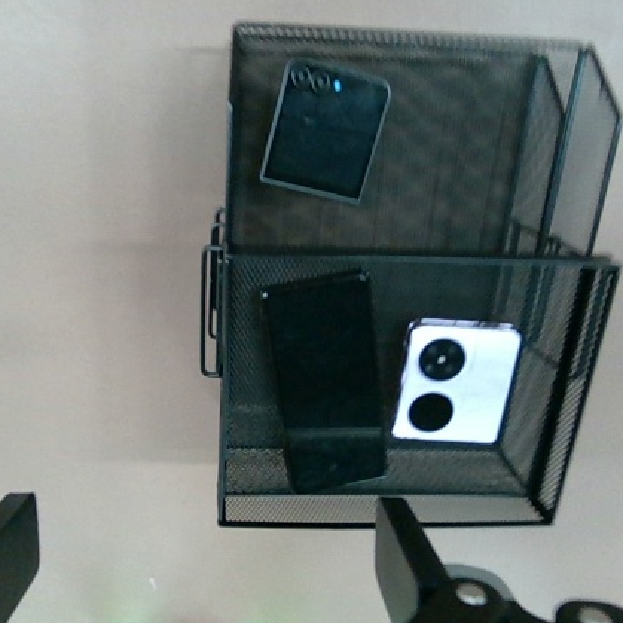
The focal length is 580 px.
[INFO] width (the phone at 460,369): 7 centimeters.
